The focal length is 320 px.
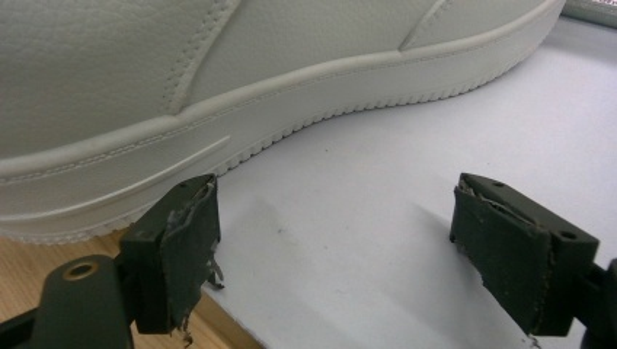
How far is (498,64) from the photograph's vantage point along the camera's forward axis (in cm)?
14.5

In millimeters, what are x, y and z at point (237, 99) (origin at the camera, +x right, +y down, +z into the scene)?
(-22, -24, 102)

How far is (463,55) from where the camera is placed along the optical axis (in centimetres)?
13.1

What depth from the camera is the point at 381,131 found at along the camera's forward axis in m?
0.135

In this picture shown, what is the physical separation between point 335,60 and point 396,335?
0.089m

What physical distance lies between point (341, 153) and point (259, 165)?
0.033 meters

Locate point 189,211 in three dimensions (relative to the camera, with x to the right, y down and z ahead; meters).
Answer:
(-0.026, 0.008, 0.070)

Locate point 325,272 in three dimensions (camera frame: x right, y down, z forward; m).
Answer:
(0.005, 0.031, 0.098)

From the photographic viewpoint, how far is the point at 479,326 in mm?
87

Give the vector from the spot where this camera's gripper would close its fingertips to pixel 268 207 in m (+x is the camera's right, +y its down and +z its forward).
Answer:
(-0.023, 0.005, 0.001)

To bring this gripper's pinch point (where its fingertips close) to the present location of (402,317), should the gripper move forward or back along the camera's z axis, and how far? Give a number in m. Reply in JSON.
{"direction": "back", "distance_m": 0.023}

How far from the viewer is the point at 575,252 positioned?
57 mm

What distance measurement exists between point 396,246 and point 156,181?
0.077m

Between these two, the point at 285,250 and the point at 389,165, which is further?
the point at 389,165

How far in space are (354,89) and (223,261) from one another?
0.262 feet

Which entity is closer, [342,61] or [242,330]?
[242,330]

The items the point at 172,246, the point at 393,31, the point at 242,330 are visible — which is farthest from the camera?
the point at 393,31

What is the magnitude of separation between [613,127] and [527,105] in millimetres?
33

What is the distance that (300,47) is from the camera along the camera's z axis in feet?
0.330

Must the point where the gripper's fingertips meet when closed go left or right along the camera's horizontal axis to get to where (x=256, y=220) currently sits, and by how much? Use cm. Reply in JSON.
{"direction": "left", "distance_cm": 2.6}

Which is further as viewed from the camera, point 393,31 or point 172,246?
point 393,31

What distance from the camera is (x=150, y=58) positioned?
0.255 feet

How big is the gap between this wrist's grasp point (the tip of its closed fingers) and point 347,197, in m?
0.006

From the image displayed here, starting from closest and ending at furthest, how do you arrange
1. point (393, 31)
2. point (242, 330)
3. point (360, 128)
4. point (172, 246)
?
point (172, 246) → point (242, 330) → point (393, 31) → point (360, 128)

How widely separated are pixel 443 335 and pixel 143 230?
81 mm

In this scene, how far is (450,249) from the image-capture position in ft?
0.334

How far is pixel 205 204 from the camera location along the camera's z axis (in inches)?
3.01
